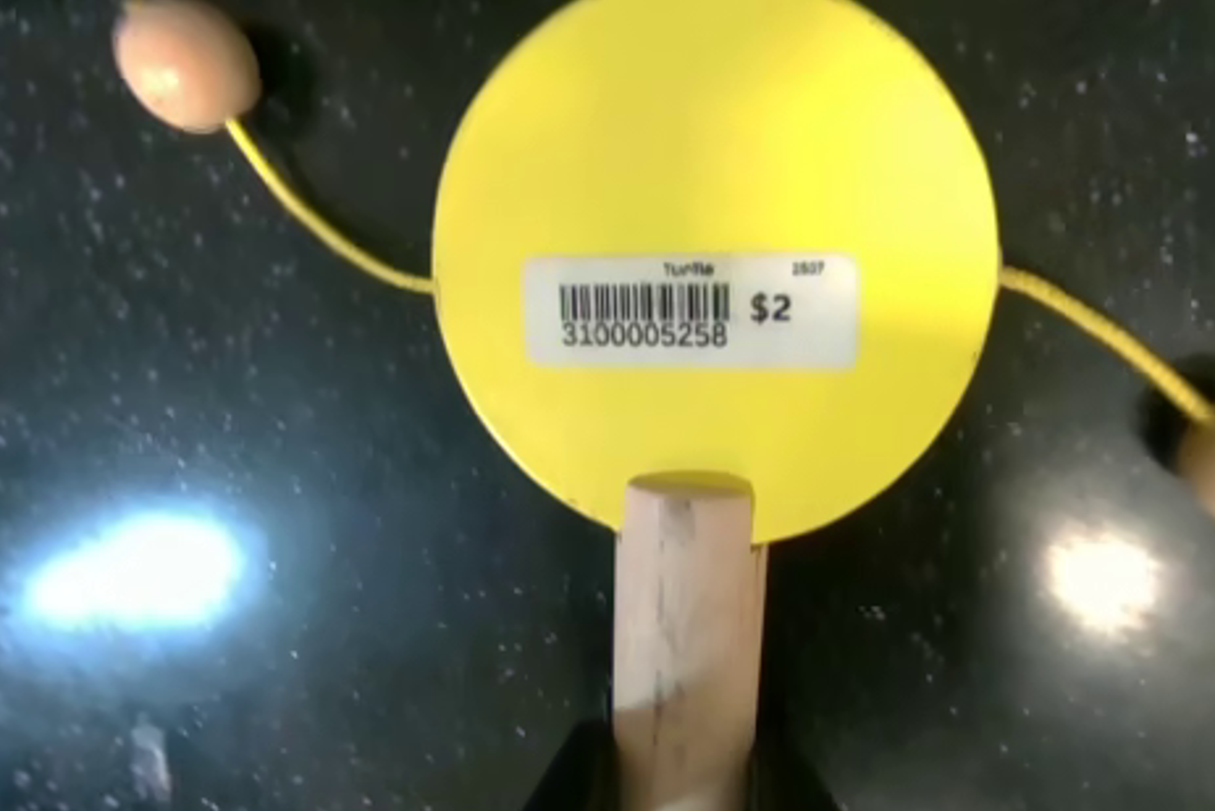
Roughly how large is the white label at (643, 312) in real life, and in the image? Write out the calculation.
Real size ≈ 3.2 cm
Edges: (526, 312), (856, 312)
Size in pixels = 856 − 526 = 330 px
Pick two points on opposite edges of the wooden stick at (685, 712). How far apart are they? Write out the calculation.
Real size ≈ 1.4 cm
Edges: (616, 708), (755, 716)
Size in pixels = √((755 − 616)² + (716 − 708)²) = 139 px
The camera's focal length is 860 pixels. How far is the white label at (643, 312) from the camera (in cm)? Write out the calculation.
Distance from the camera = focal length × real size / size in pixels = 860 × 3.2 / 330 = 8.3 cm
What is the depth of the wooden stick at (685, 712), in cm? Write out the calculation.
Distance from the camera = focal length × real size / size in pixels = 860 × 1.4 / 139 = 8.7 cm
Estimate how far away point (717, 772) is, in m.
0.09
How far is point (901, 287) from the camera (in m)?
0.08
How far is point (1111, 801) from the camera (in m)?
0.10
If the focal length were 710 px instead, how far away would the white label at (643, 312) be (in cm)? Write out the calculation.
Distance from the camera = focal length × real size / size in pixels = 710 × 3.2 / 330 = 6.9 cm
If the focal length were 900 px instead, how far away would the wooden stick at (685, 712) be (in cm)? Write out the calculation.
Distance from the camera = focal length × real size / size in pixels = 900 × 1.4 / 139 = 9.1 cm
